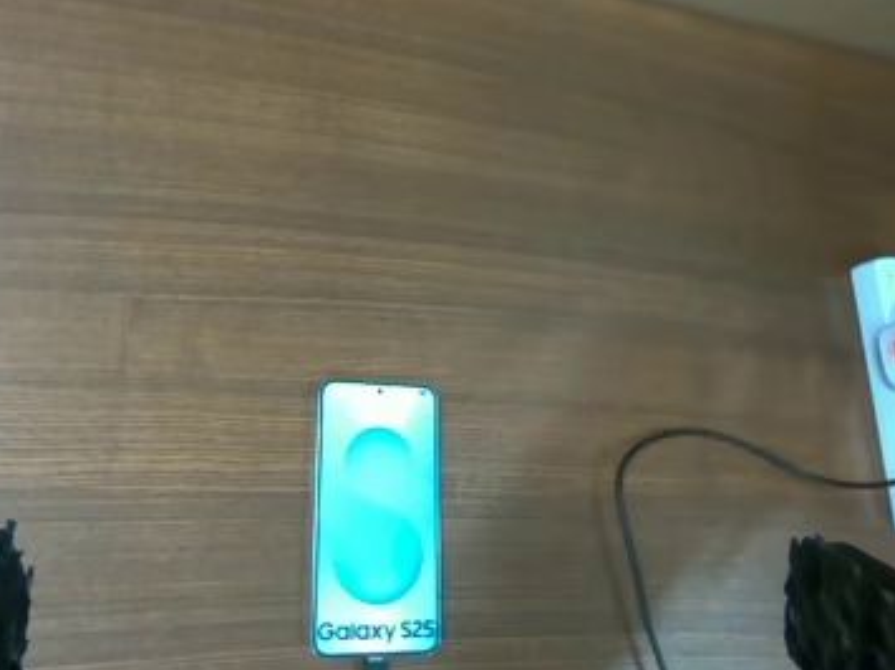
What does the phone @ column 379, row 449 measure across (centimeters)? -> 7.1 centimeters
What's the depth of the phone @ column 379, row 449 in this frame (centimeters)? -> 46.3 centimeters
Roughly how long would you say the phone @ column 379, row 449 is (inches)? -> 5.7 inches
